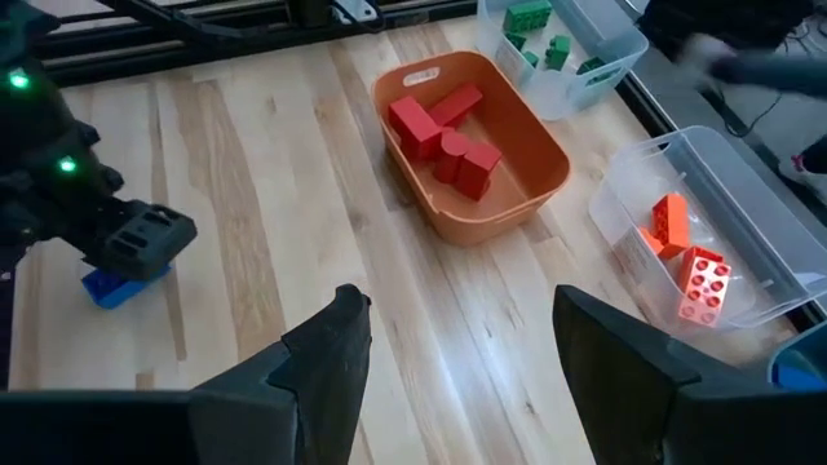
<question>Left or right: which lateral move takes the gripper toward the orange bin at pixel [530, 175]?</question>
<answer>Right.</answer>
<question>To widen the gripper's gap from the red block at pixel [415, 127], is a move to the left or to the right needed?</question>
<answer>Right.</answer>
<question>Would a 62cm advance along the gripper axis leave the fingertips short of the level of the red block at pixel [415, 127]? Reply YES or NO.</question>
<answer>NO.</answer>
